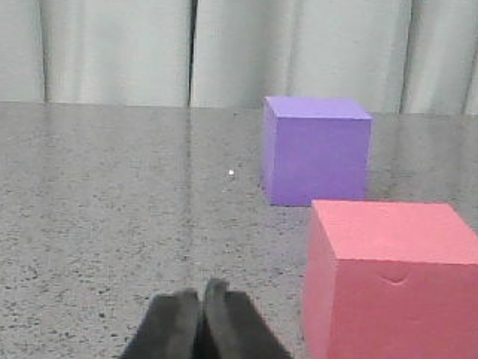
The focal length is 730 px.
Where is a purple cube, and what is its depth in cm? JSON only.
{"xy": [314, 154], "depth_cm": 46.3}
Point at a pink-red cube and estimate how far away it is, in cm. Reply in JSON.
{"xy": [401, 279], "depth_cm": 26.1}
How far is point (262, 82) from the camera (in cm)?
74.1
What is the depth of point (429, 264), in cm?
25.8
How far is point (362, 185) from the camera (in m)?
0.471
